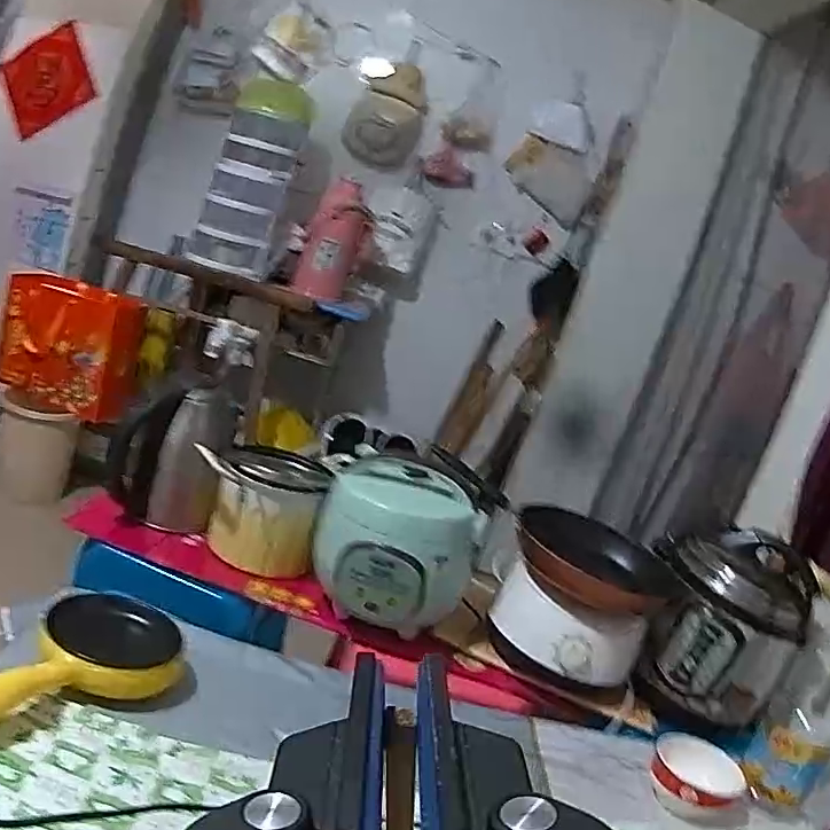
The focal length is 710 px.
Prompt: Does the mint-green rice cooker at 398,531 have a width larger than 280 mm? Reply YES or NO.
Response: NO.

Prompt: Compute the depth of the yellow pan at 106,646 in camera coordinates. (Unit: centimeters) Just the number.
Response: 63.8

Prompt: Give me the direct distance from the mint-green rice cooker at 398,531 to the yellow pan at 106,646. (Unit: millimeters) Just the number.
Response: 384

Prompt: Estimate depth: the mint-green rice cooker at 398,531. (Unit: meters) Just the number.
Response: 0.873

